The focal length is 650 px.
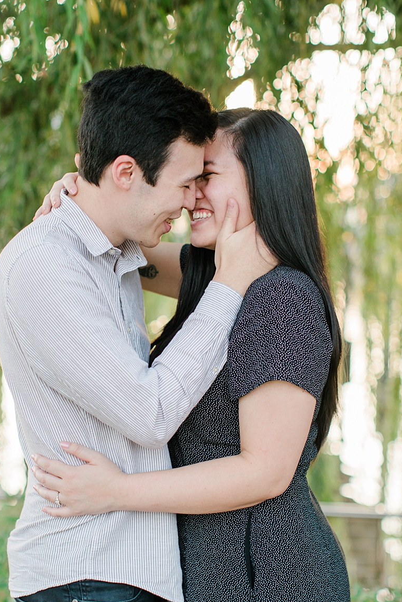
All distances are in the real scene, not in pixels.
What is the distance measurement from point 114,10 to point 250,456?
1.42m

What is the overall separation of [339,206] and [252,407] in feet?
5.80

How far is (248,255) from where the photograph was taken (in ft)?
3.87

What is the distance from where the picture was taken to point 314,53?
226 centimetres

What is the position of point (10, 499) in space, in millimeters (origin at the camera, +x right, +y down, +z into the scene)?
(-785, 816, 2635)

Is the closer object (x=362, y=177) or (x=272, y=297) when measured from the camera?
(x=272, y=297)

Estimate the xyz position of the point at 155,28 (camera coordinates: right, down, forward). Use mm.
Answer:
(-138, -823, 2016)

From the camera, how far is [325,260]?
4.39 ft

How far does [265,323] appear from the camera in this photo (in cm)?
108

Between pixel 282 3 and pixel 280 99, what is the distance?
305 mm

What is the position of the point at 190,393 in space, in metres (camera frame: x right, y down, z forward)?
(-0.02, 0.15, 1.02)

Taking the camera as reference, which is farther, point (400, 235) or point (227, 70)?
point (400, 235)

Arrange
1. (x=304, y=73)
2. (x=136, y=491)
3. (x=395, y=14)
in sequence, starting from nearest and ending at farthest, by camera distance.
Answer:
1. (x=136, y=491)
2. (x=395, y=14)
3. (x=304, y=73)

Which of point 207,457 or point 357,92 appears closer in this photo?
point 207,457

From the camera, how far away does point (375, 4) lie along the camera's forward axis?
1904 mm

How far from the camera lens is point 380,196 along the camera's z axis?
2.85 m

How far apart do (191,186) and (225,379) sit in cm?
37

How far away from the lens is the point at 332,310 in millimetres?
1214

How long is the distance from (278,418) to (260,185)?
444 mm

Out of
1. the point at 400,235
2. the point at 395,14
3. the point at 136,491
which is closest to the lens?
the point at 136,491

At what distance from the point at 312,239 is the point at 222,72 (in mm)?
1011

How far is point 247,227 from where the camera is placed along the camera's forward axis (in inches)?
48.1

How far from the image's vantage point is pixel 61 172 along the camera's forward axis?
2386 mm
